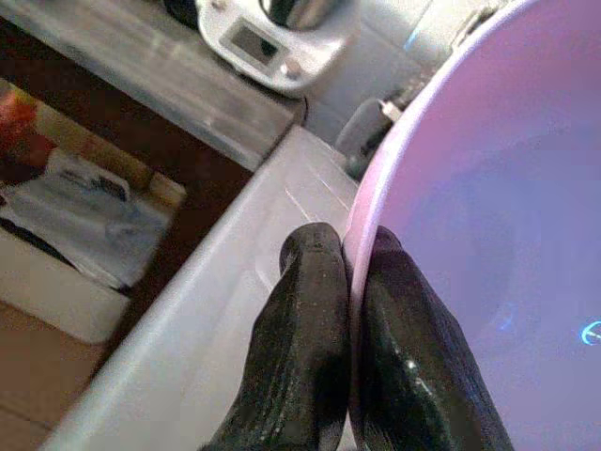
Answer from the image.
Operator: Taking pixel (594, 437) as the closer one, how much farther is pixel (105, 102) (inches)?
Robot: approximately 14.0 inches
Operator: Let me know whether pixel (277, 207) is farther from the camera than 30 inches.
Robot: no
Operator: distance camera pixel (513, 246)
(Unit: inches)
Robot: approximately 5.1 inches
